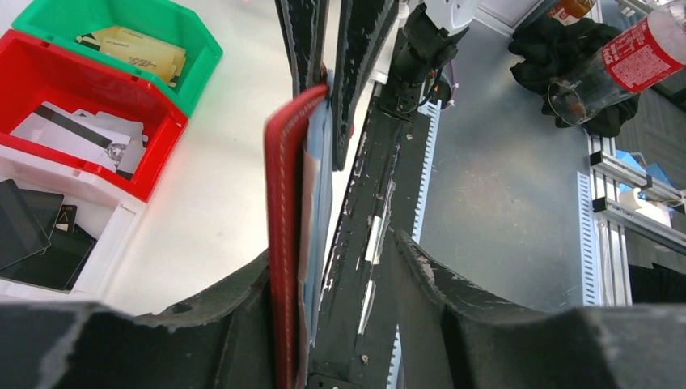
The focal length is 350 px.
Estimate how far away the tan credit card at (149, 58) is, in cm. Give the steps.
Physical size ≈ 9.2 cm
Edges: (107, 38), (174, 70)
Size in the image = √((174 - 107)² + (70 - 38)²) = 74 px
Depth = focal length × physical size / size in the image = 350 × 9.2 / 74 = 43.5 cm
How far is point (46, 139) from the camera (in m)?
0.39
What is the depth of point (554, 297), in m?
0.59
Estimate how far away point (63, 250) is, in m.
0.36
